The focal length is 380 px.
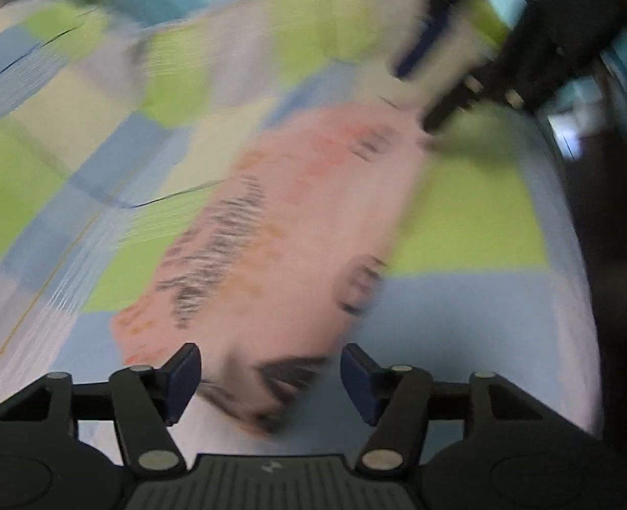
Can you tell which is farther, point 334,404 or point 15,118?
point 15,118

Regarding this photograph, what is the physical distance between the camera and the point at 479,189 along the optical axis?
22.7cm

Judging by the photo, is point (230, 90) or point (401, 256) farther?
point (230, 90)

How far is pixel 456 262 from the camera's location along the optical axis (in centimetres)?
20.1

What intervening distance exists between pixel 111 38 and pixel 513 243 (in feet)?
2.236

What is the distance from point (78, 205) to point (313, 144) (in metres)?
0.354

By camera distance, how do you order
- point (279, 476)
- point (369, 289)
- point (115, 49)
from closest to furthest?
point (279, 476) < point (369, 289) < point (115, 49)

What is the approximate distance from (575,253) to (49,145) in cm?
60.7

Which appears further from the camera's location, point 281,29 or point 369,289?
point 281,29

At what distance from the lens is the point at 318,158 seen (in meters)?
0.289

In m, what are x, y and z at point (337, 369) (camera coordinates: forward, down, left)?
(0.185, 0.057, -0.013)

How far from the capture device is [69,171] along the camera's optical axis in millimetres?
454

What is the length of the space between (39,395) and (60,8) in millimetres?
759

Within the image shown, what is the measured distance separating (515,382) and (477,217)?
0.341ft

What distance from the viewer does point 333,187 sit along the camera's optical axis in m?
0.258

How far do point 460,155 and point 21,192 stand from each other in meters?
0.510

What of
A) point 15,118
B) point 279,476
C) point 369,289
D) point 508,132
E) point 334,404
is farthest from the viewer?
point 15,118

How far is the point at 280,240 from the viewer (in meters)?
0.245

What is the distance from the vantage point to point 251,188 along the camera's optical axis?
297 mm

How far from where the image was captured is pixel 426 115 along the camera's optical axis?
231 mm

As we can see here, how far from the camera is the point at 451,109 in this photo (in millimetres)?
213

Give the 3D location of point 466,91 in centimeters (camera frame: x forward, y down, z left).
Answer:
(19.7, -9.5, -9.2)

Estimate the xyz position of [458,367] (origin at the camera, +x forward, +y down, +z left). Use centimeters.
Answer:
(16.2, 5.1, -6.8)
